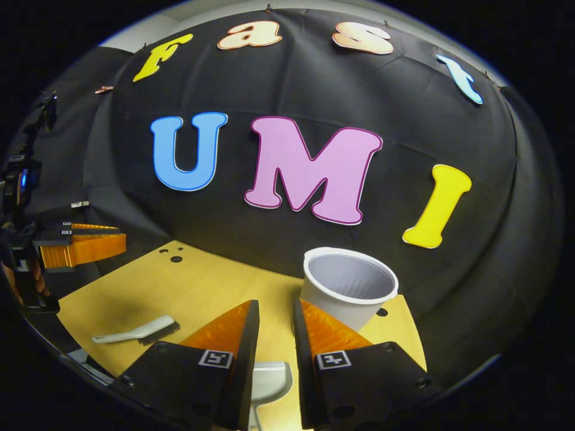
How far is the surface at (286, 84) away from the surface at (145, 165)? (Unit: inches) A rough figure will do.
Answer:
About 22 inches apart.
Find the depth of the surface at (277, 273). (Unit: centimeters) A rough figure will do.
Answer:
The surface at (277, 273) sits about 67 centimeters away.
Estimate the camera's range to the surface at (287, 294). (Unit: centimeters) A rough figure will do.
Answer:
Maybe 56 centimeters.
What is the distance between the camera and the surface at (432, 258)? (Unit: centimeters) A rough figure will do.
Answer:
Roughly 49 centimeters.
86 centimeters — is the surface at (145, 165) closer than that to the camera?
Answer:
yep
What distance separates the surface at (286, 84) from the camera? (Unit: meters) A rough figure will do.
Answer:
Looks like 0.38 meters.
